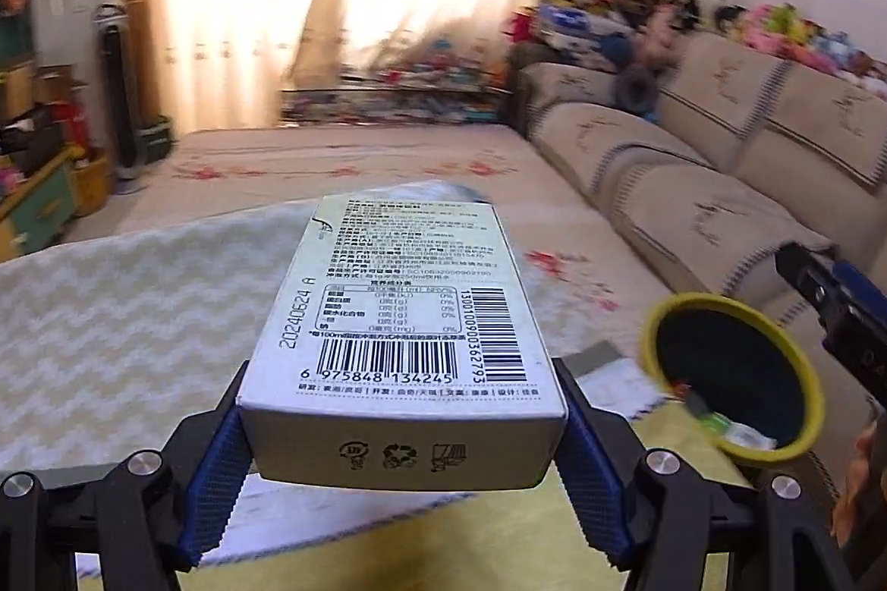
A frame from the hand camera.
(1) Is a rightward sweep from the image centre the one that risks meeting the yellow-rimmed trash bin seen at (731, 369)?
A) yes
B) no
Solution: A) yes
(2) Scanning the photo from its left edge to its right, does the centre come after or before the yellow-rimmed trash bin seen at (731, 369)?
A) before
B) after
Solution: A) before
